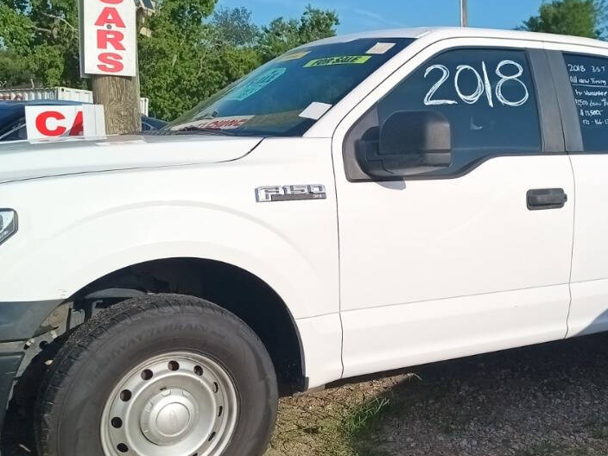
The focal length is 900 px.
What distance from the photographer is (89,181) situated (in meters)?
3.23

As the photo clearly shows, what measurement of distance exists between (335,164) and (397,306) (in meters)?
0.67

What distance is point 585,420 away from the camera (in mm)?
4629

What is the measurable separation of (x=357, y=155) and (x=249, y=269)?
0.67 meters

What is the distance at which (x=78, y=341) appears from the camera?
10.5ft

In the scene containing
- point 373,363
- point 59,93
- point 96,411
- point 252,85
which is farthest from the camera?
point 59,93

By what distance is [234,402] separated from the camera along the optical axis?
11.3ft

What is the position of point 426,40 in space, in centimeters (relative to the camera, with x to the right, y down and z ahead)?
(56, -86, 411)

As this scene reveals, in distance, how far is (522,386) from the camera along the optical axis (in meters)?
5.14

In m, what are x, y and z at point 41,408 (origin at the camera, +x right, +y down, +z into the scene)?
(-0.89, 0.61, 3.15)

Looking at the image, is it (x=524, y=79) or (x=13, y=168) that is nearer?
(x=13, y=168)

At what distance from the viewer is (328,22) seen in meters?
40.0

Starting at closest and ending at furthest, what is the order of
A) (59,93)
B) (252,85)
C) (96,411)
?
1. (96,411)
2. (252,85)
3. (59,93)

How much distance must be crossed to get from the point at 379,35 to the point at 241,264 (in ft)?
5.17

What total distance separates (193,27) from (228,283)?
36326 millimetres

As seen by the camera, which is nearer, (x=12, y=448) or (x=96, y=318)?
(x=96, y=318)

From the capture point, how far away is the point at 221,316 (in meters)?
3.41

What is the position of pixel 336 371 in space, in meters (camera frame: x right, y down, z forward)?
(0.14, 0.60, 3.73)

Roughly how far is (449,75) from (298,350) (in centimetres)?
146

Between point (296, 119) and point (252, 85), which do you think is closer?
point (296, 119)

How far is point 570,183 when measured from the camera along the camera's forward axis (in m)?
4.27

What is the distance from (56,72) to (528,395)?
3501 cm

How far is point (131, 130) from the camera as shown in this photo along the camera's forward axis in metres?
6.98
